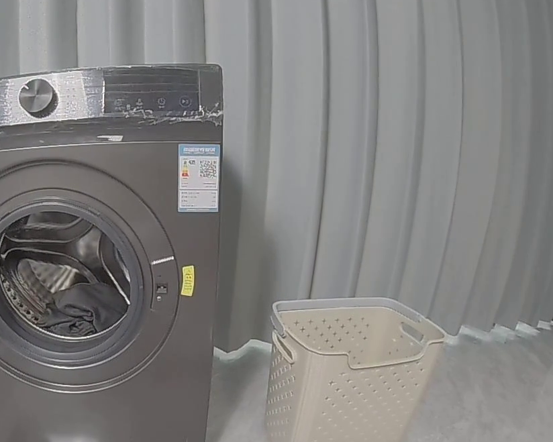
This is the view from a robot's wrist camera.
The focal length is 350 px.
Estimate depth: pixel (293, 24).
1) 65.8 cm
2) 111.9 cm
2

How far does pixel (441, 325) lie from the point of view of this shot?
1) 154.4 cm
2) 258.6 cm
1

Camera-to-pixel (299, 143) range?
1) 119.8 cm
2) 217.4 cm
1

